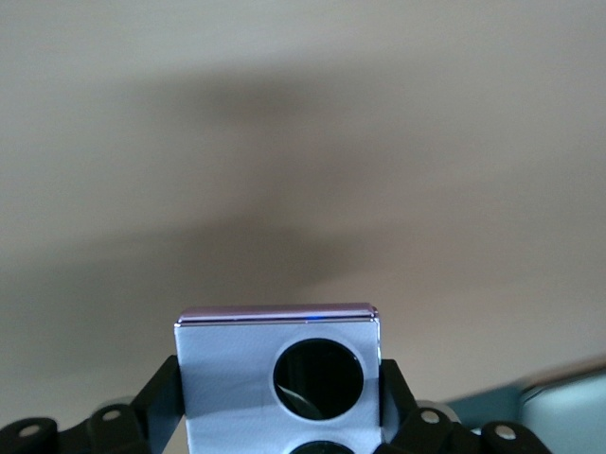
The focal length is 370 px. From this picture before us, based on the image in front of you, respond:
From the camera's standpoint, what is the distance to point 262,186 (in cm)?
23.7

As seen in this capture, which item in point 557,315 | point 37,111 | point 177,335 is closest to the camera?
point 177,335

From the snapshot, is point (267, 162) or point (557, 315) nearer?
point (267, 162)

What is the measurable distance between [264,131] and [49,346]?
22.2 centimetres

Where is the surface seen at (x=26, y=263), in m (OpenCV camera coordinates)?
(-0.181, 0.021, 0.236)

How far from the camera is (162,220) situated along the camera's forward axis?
9.32 inches

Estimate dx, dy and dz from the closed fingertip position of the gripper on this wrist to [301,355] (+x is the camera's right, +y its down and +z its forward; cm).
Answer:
(0.9, -1.9, -3.7)

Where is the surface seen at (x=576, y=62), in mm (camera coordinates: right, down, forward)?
(172, -107, 231)

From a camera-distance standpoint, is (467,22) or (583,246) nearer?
(467,22)

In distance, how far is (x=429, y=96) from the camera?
8.95 inches

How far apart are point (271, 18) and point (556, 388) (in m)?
0.416

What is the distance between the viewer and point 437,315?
12.17 inches

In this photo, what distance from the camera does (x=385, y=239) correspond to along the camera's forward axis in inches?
10.56

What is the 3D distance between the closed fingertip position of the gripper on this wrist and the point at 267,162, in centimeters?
12.5

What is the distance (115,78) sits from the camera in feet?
0.648

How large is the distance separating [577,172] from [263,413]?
0.909ft

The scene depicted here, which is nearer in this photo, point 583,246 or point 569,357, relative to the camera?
point 583,246

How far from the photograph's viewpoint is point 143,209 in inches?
9.12

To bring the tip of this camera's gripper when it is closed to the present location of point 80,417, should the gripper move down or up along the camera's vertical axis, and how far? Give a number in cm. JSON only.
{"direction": "down", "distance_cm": 9.2}

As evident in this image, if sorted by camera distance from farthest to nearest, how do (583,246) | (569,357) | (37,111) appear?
(569,357) > (583,246) > (37,111)

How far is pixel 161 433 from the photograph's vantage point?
0.415 feet

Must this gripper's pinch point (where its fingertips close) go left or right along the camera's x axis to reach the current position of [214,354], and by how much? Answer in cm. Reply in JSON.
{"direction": "left", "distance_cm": 2.2}

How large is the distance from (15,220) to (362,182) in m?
0.218

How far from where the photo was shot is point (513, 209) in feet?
0.899

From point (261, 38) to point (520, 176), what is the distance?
20.0cm

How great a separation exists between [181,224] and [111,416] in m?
0.147

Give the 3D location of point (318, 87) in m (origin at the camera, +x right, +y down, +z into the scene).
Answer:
(0.007, -0.085, 0.215)
